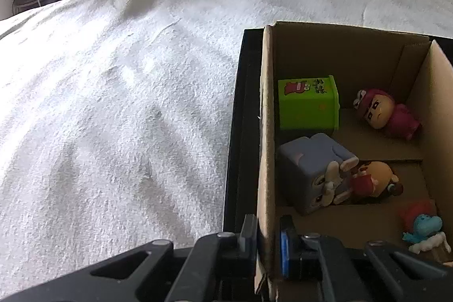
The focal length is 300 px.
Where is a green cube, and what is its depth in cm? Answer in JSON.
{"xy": [309, 103], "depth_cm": 22.4}
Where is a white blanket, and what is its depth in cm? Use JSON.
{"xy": [92, 106], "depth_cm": 32.0}
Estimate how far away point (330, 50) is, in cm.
22.7
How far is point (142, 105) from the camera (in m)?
0.312
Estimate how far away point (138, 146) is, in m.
0.274
